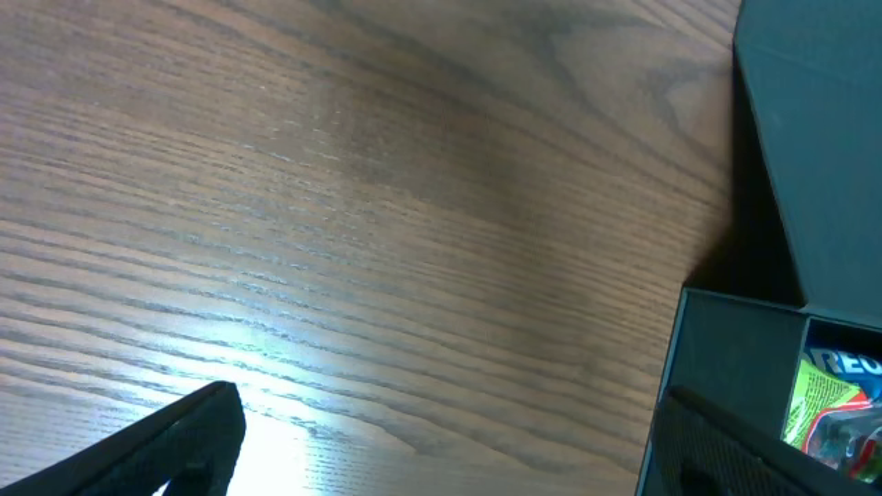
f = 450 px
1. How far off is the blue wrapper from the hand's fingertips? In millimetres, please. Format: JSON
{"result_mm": 322}
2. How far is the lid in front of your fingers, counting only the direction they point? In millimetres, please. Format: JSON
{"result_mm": 263}
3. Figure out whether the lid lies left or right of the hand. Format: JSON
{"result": "right"}
